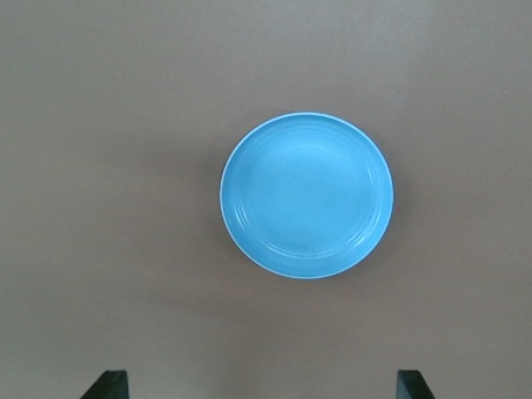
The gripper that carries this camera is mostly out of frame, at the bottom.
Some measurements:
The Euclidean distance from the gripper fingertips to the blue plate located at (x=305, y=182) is 0.38m.
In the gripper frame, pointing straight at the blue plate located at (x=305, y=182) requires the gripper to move up.
